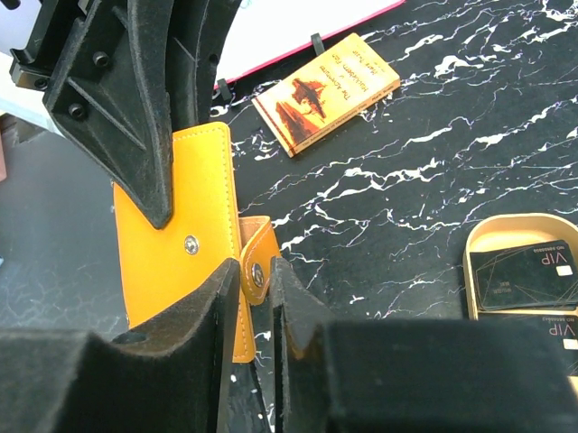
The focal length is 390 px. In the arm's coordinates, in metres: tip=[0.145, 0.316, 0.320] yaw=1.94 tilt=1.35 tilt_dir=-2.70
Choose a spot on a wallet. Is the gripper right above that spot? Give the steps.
Wallet: pixel (172, 256)
Where the gripper would land: (271, 283)
Offset right in the picture ≈ -0.045 m
Offset up in the picture ≈ 0.015 m
Picture right, in the arm's axes = (cos(yaw), sin(yaw)) = (cos(1.94), sin(1.94)) = (-0.361, 0.933)
Picture up, in the arm's axes = (-sin(yaw), cos(yaw)) = (-0.933, -0.361)
Move = offset right × picture right + offset up × picture up = -0.045 × (-0.361, 0.933) + 0.015 × (-0.933, -0.361) = (0.002, -0.047) m
Goal = tip + move = (0.145, 0.316) + (0.002, -0.047) = (0.147, 0.269) m
Length of the move = √(0.002² + (-0.047)²) = 0.047 m
Lined up (within 0.02 m)? 0.047 ≥ 0.02, so no
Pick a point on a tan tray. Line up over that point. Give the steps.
Tan tray: pixel (520, 229)
Where the gripper would land: (271, 283)
Offset right in the picture ≈ 0.176 m
Offset up in the picture ≈ 0.109 m
Picture right, in the arm's axes = (cos(yaw), sin(yaw)) = (cos(1.94), sin(1.94)) = (-0.361, 0.933)
Picture up, in the arm's axes = (-sin(yaw), cos(yaw)) = (-0.933, -0.361)
Move = offset right × picture right + offset up × picture up = 0.176 × (-0.361, 0.933) + 0.109 × (-0.933, -0.361) = (-0.165, 0.125) m
Goal = tip + move = (0.145, 0.316) + (-0.165, 0.125) = (-0.020, 0.441) m
Length of the move = √((-0.165)² + 0.125²) = 0.207 m
Lined up to begin with (within 0.02 m)? 0.207 ≥ 0.02, so no
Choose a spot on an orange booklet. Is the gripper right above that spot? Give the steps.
Orange booklet: pixel (347, 78)
Where the gripper would land: (271, 283)
Offset right in the picture ≈ 0.029 m
Offset up in the picture ≈ 0.353 m
Picture right, in the arm's axes = (cos(yaw), sin(yaw)) = (cos(1.94), sin(1.94)) = (-0.361, 0.933)
Picture up, in the arm's axes = (-sin(yaw), cos(yaw)) = (-0.933, -0.361)
Move = offset right × picture right + offset up × picture up = 0.029 × (-0.361, 0.933) + 0.353 × (-0.933, -0.361) = (-0.340, -0.100) m
Goal = tip + move = (0.145, 0.316) + (-0.340, -0.100) = (-0.195, 0.216) m
Length of the move = √((-0.340)² + (-0.100)²) = 0.354 m
Lined up (within 0.02 m)? 0.354 ≥ 0.02, so no
